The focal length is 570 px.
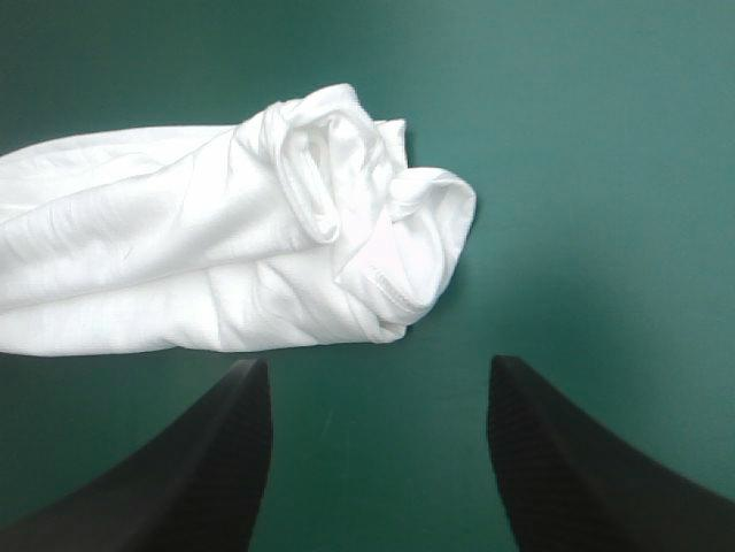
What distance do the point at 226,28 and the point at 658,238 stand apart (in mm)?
258

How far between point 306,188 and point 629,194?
14.5 centimetres

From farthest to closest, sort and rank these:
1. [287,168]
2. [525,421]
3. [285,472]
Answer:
[285,472] → [287,168] → [525,421]

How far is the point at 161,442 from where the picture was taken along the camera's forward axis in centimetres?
8.7

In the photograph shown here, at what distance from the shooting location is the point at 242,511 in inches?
3.99

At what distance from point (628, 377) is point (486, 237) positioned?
0.288 feet

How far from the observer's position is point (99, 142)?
35.5 centimetres

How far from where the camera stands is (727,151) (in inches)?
9.71

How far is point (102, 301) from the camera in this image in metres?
0.339

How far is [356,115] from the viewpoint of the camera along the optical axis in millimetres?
247

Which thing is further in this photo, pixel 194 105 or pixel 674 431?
pixel 194 105

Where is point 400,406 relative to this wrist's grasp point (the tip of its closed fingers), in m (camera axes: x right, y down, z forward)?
(0.016, 0.046, 0.161)

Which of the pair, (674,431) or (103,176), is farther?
(103,176)

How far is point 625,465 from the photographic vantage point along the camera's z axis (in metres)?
0.077

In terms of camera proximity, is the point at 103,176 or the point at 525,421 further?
the point at 103,176

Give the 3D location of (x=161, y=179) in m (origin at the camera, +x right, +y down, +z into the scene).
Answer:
(-0.102, -0.034, 0.283)

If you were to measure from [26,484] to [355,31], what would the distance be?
33.6 cm

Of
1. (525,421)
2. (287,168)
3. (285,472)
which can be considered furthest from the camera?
(285,472)

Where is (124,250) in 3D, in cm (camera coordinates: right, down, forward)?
(-12.9, 0.0, 30.4)

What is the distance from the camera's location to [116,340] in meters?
0.330

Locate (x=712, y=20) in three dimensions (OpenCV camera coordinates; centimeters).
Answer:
(15.3, -10.2, 25.3)

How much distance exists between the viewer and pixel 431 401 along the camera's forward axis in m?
0.278

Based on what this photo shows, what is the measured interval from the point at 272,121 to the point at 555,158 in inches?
5.23

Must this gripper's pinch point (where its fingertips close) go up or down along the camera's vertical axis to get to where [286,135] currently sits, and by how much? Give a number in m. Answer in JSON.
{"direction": "up", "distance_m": 0.079}

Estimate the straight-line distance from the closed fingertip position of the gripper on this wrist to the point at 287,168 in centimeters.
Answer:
13.3

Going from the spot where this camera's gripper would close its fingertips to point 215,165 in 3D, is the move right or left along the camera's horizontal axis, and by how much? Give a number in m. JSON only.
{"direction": "left", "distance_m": 0.072}

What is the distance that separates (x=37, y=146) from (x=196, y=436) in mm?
351
